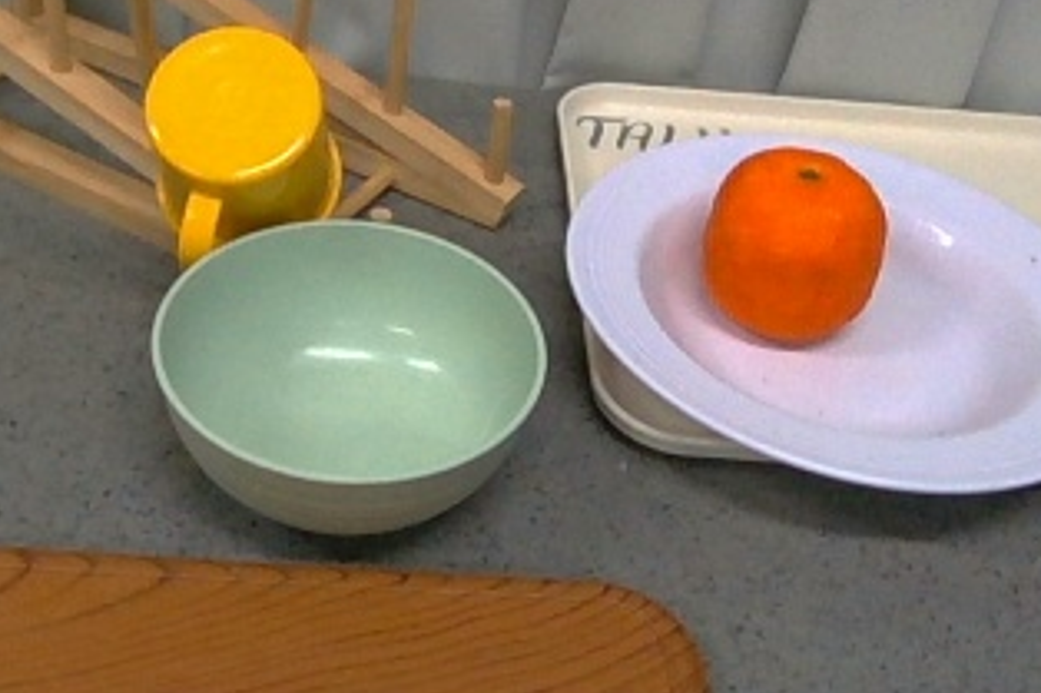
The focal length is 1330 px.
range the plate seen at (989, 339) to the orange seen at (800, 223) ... 120 mm
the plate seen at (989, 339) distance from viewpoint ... 572 mm
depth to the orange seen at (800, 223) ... 526 mm
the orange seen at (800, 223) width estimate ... 68 mm
